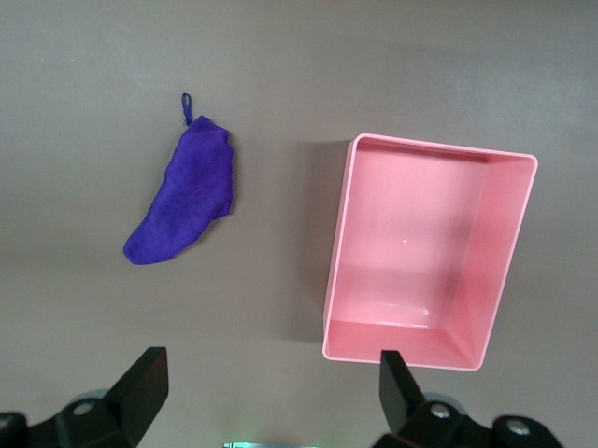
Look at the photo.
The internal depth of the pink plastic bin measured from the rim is 9.9 centimeters.
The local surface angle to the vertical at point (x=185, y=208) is 72°.
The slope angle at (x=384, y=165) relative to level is 0°.
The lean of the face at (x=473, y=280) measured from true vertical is 1°.
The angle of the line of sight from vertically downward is 15°.
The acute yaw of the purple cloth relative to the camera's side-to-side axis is 56°.
